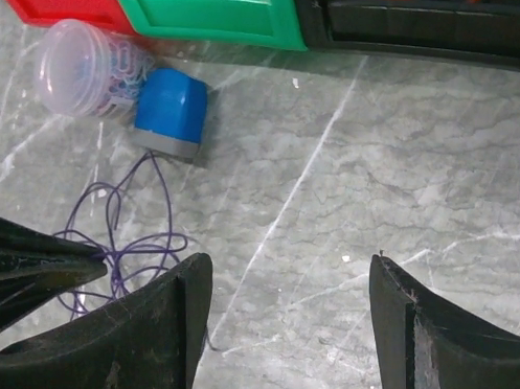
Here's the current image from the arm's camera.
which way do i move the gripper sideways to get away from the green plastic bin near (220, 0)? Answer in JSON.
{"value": "right"}

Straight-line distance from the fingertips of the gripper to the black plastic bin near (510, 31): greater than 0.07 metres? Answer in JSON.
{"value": true}

